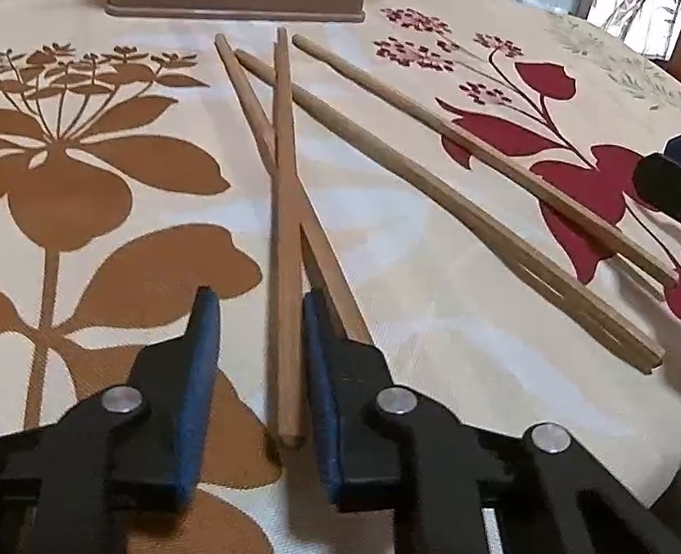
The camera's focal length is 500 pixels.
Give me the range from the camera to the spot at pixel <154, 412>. ~75 millimetres
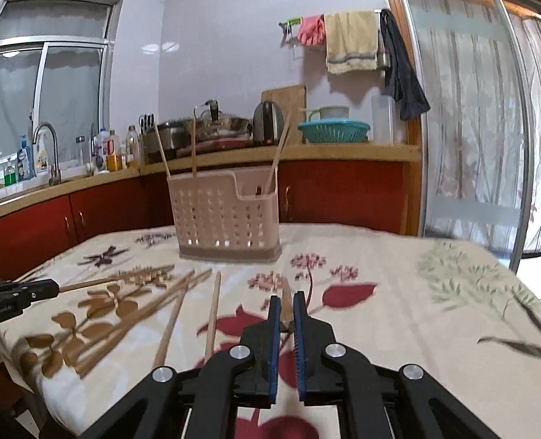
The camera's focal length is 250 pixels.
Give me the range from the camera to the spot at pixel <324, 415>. ~129 millimetres
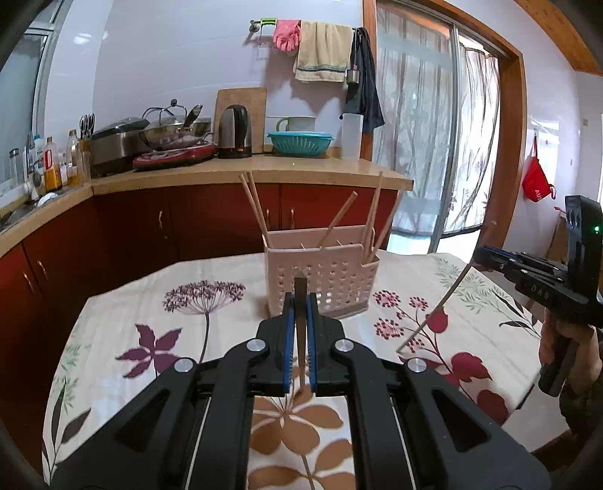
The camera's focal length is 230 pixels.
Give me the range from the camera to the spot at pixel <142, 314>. ~347 millimetres
